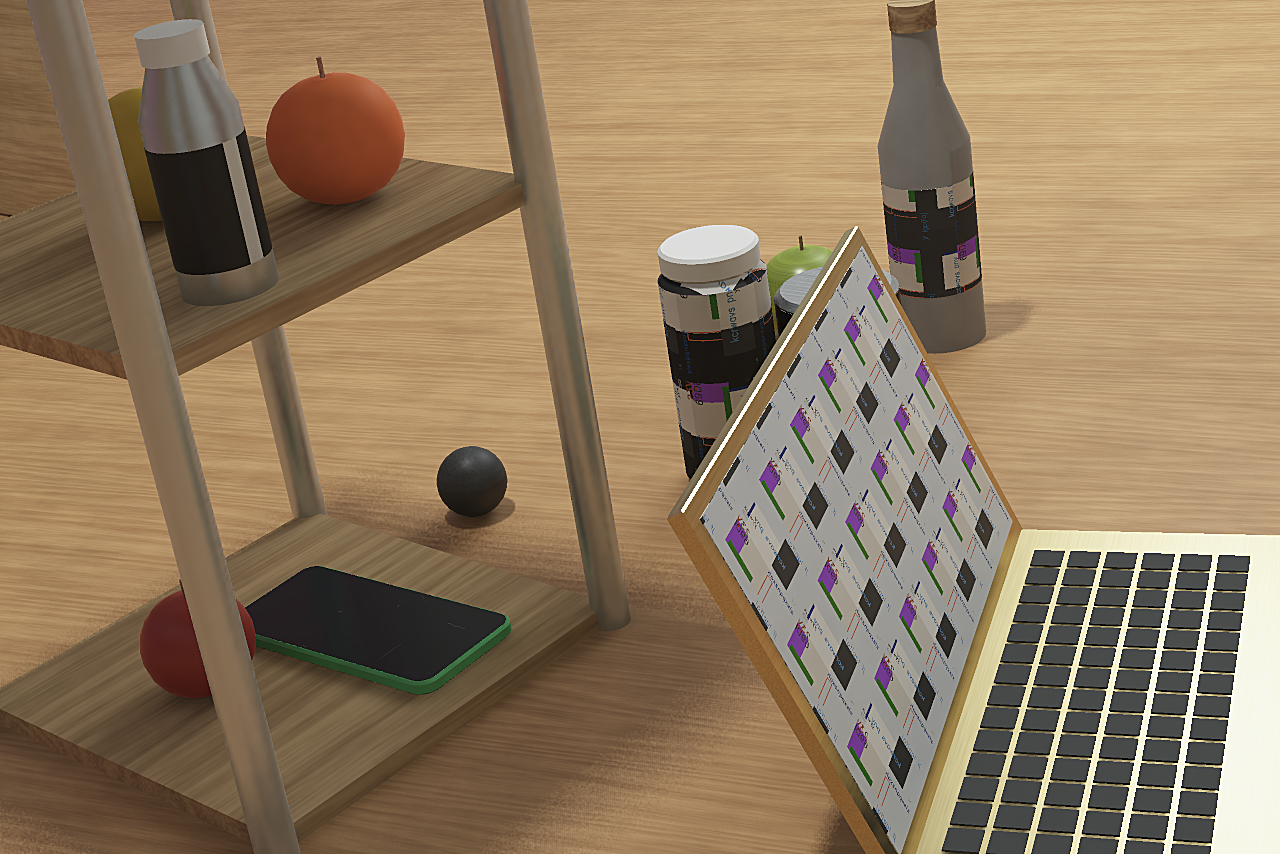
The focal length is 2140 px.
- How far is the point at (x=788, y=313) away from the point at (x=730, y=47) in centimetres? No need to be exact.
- Close to 99 cm.
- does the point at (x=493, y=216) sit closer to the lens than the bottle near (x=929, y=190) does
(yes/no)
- Yes.
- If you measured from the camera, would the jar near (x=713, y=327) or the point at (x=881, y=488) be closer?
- That would be the point at (x=881, y=488).
